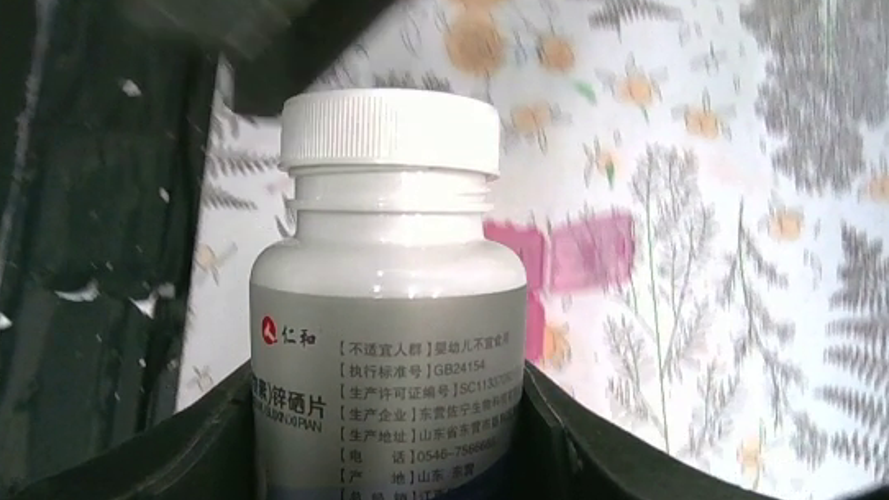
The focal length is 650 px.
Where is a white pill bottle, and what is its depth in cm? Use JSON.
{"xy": [387, 379], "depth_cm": 9.7}
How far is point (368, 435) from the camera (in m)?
0.098
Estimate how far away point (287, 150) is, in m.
0.106
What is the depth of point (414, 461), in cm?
10.0
